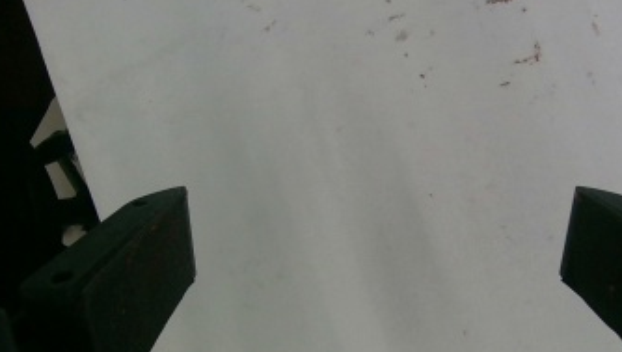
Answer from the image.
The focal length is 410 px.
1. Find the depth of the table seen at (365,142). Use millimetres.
About 207 mm.
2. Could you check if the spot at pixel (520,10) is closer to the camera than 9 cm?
No.
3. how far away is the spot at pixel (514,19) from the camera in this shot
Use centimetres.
About 19.5 cm.
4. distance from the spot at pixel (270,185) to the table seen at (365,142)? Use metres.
About 0.054 m.
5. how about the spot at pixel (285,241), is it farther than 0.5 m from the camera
No.
